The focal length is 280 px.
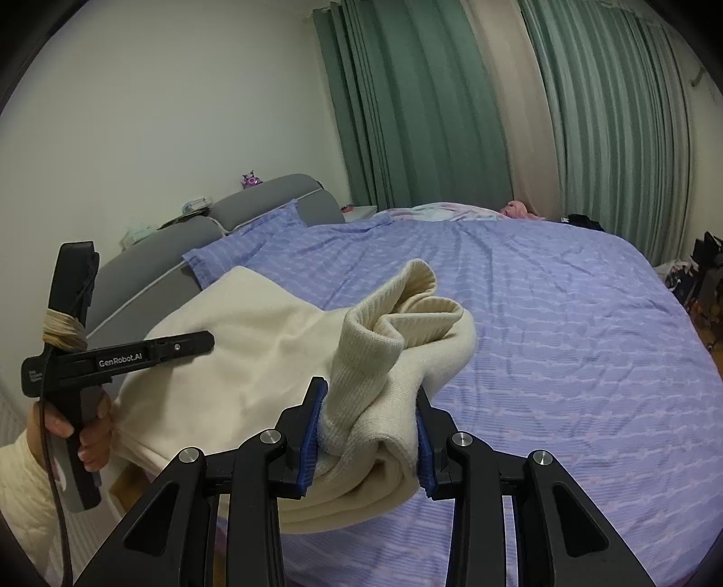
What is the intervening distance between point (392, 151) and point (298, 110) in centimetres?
87.0

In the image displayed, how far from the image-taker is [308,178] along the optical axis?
171.3cm

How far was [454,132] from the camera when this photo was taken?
1815 millimetres

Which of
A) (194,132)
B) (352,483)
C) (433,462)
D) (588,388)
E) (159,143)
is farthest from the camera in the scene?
(194,132)

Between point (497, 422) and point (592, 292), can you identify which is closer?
point (497, 422)

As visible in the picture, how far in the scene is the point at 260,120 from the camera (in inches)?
58.37

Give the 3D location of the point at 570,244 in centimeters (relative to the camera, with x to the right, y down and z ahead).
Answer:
(96.2, -31.0, 103.3)

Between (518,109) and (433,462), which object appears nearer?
(433,462)

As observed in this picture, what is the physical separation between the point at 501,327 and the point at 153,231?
1.426m

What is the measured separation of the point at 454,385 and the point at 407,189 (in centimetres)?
208.6

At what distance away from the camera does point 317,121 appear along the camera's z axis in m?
2.040

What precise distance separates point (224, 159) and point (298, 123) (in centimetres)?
83.7

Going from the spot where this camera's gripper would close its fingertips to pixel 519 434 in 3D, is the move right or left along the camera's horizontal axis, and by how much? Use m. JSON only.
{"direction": "right", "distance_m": 0.282}

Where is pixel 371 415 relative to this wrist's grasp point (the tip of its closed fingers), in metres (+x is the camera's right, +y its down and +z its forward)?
(0.000, -0.003, -0.044)

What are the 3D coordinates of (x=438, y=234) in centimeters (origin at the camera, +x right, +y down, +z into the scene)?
(35.8, -38.4, 134.0)

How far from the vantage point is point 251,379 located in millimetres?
176

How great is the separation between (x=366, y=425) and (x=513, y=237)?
1.326 metres

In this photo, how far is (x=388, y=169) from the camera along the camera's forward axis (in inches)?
85.66

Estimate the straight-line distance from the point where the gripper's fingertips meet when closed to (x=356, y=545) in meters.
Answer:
0.393

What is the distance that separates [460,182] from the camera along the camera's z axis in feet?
6.739

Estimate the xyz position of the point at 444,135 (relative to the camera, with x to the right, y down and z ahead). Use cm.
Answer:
(62.2, -140.8, 186.2)

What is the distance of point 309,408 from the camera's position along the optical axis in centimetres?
9.1

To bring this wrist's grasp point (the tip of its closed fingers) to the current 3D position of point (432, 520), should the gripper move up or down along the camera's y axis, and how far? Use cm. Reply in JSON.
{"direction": "down", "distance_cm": 29.7}

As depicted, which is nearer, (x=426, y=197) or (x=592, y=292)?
(x=592, y=292)

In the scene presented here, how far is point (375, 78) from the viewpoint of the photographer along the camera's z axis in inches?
66.78

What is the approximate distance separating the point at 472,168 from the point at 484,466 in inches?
93.43

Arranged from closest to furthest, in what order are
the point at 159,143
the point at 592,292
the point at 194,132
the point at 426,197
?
1. the point at 592,292
2. the point at 159,143
3. the point at 194,132
4. the point at 426,197
